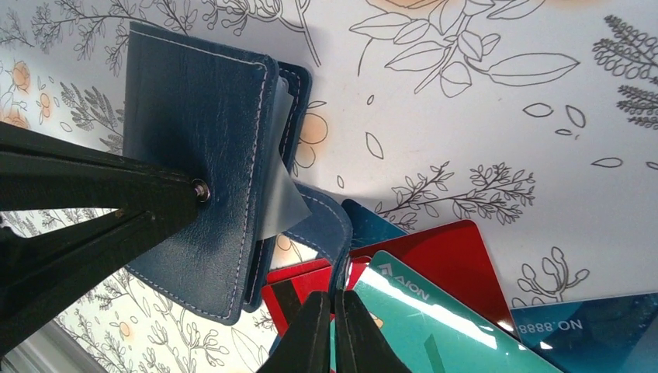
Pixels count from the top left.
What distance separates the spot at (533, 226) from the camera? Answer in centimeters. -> 9.4 centimeters
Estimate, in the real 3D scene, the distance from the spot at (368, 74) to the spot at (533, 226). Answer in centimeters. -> 6.7 centimeters
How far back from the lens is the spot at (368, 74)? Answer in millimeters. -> 107 millimeters
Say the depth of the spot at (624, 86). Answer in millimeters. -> 80 millimeters
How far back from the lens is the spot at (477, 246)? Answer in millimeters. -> 101 millimeters
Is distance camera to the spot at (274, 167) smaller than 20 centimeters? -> Yes
